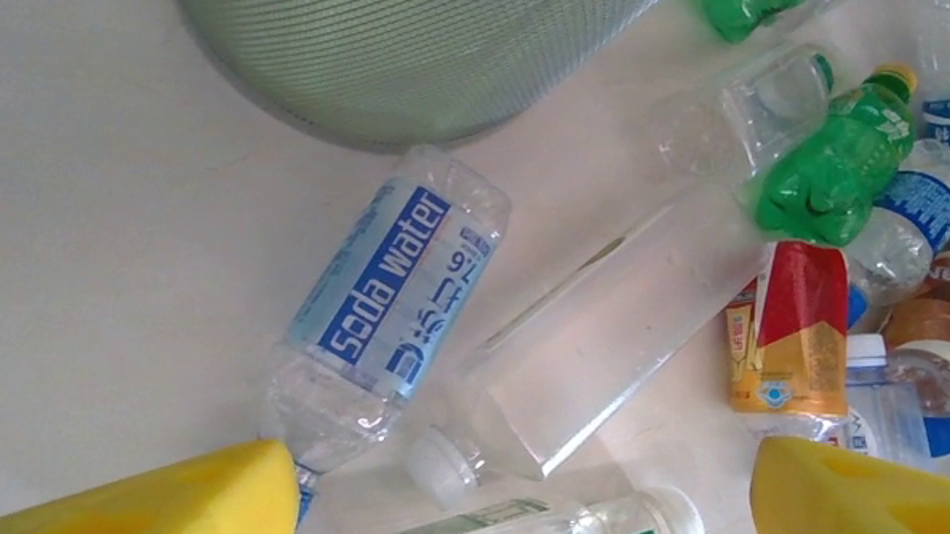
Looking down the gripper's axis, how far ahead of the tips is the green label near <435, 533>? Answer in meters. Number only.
0.107
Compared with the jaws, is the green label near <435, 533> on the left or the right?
left
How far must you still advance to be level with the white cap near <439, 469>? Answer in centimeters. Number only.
11.9
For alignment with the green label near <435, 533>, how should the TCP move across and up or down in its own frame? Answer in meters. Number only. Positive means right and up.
[-0.033, -0.145]
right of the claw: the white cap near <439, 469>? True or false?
false
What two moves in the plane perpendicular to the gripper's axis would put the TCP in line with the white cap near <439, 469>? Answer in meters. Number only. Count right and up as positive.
[-0.032, -0.122]
